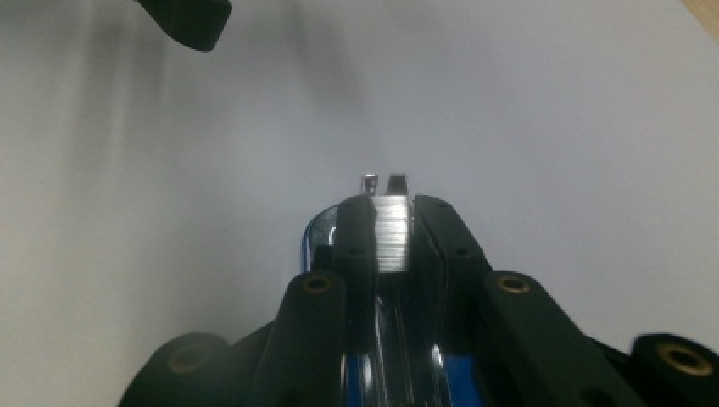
### depth from camera for the spot at pixel (90, 289)
5.4 inches

### the spot at pixel (243, 158) further from lens than the spot at pixel (467, 316)
(Y/N)
Y

### Need to know if the spot at pixel (289, 241) is further from the camera than the spot at pixel (536, 56). (Y/N)
N

